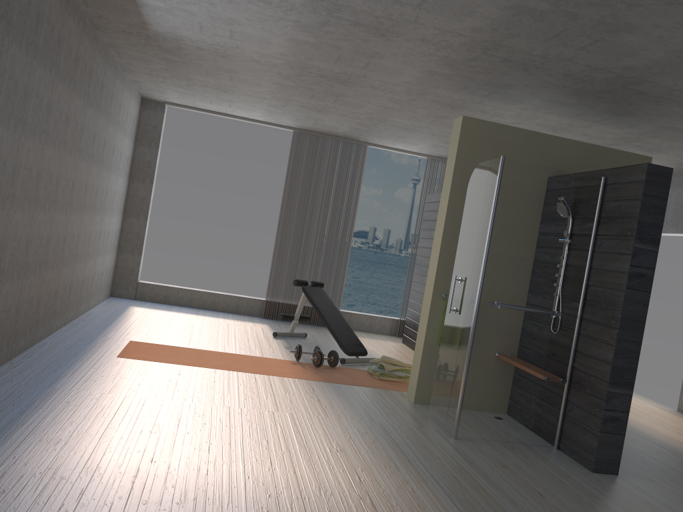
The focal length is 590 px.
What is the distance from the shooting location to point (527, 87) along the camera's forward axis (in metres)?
4.82

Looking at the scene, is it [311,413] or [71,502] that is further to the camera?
[311,413]

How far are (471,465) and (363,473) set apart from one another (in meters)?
0.85

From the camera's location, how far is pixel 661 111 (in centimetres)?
486

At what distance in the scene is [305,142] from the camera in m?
8.48

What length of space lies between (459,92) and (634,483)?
338 centimetres

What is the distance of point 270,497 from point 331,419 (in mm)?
1443

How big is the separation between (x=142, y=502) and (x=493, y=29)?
3331mm

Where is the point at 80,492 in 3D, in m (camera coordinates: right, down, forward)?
(-1.15, 1.04, 2.60)

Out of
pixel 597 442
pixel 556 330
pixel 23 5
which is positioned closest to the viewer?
pixel 23 5

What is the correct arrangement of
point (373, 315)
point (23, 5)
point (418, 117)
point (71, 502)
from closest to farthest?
1. point (71, 502)
2. point (23, 5)
3. point (418, 117)
4. point (373, 315)

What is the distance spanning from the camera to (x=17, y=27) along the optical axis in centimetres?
353

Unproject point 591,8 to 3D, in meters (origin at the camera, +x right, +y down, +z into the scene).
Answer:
(1.37, -1.36, 3.24)

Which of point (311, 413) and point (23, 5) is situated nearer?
point (23, 5)

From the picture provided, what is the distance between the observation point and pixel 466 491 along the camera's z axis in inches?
132

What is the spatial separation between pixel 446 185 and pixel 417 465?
8.17 ft

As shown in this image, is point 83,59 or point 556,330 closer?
point 556,330

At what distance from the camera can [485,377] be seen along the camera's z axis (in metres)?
4.31

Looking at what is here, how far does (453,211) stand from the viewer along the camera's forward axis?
5086 mm

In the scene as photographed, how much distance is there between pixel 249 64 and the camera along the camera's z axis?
5.51m

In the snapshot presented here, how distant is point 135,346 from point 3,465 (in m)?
2.79

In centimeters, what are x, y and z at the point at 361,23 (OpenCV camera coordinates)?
(14, -158, 402)

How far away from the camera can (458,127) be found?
16.8ft
